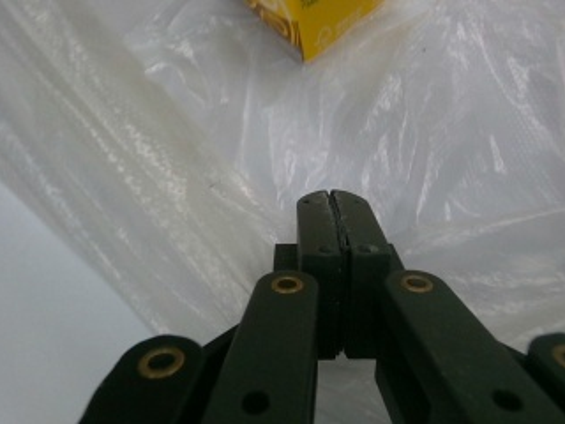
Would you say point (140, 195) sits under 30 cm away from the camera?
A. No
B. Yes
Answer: B
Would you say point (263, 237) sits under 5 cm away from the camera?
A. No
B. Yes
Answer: A
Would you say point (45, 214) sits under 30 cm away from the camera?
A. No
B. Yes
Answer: B
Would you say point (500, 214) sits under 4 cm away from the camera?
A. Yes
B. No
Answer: B
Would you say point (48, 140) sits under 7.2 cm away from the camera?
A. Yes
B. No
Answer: B
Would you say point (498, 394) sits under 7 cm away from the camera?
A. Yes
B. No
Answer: A
